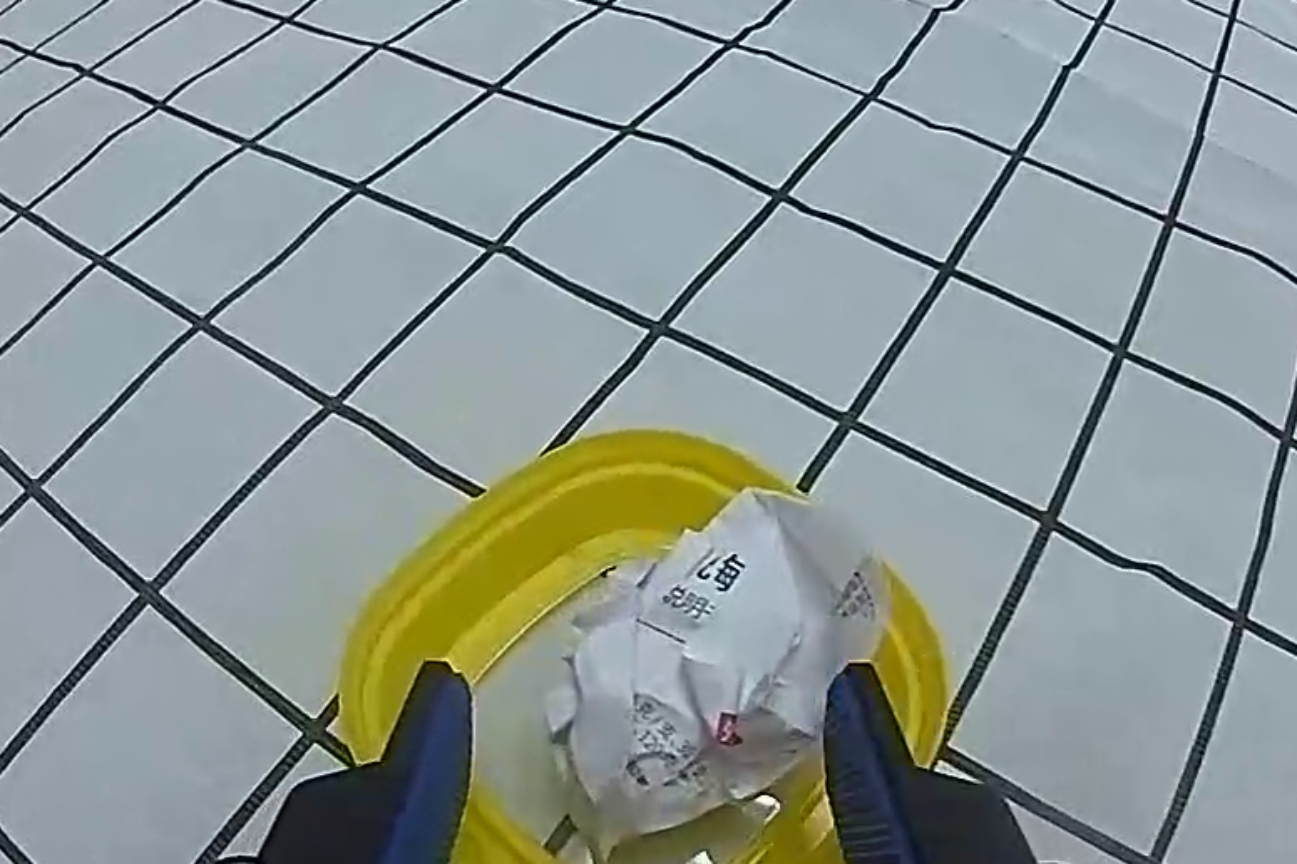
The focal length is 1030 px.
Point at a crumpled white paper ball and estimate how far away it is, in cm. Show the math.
Pixel: (698, 677)
Endpoints: (561, 761), (879, 565)
Size in the image = sqrt((879 - 561)^2 + (761 - 565)^2) = 374 px
Physical size: about 4.6 cm
Distance = focal length * physical size / size in the image = 1030 * 4.6 / 374 = 12.7 cm
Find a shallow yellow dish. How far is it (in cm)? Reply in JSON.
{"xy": [471, 550], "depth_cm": 14.2}
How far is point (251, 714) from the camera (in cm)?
14.2
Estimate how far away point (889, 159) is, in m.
0.22
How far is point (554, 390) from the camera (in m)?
0.18
